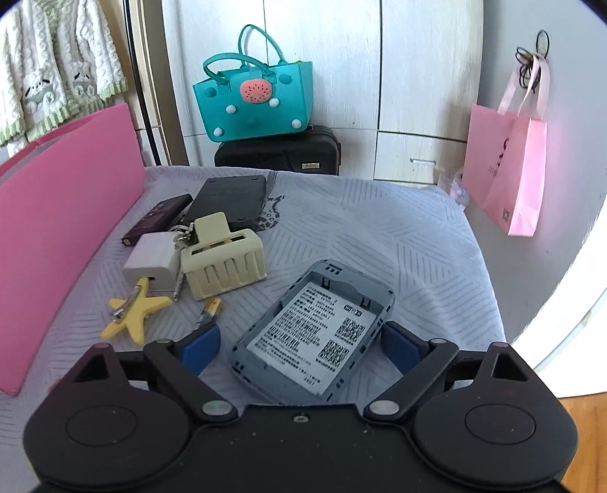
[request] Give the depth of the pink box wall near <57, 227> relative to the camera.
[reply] About 169 mm
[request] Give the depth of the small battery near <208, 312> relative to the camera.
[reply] About 165 mm
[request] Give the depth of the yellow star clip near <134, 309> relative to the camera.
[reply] About 162 mm
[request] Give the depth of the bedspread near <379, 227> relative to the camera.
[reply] About 233 mm
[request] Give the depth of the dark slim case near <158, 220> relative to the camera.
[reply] About 221 mm
